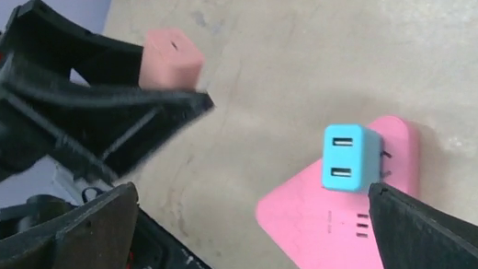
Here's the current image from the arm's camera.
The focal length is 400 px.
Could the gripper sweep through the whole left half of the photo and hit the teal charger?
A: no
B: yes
A

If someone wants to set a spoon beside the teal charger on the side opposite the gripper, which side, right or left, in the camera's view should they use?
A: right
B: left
A

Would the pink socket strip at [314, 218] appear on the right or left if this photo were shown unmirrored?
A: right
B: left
A

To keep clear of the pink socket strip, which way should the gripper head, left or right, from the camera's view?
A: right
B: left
B

